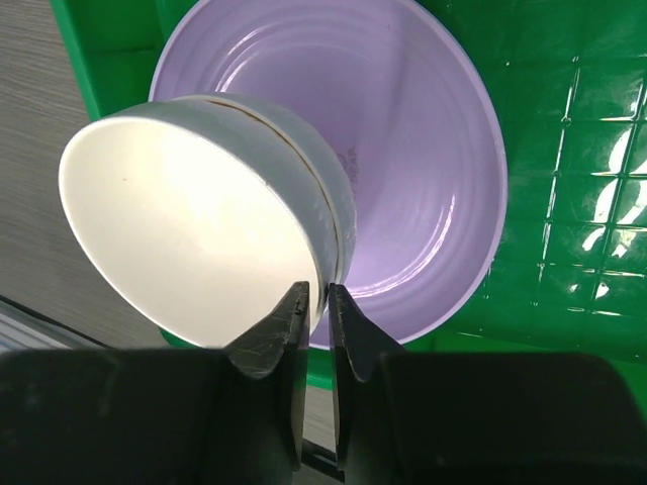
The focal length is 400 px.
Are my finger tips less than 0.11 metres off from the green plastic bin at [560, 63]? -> No.
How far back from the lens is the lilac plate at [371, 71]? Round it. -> 0.19 metres.
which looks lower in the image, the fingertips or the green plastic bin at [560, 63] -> The fingertips.
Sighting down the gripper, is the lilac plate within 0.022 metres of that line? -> No.
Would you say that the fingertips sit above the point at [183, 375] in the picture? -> Yes.
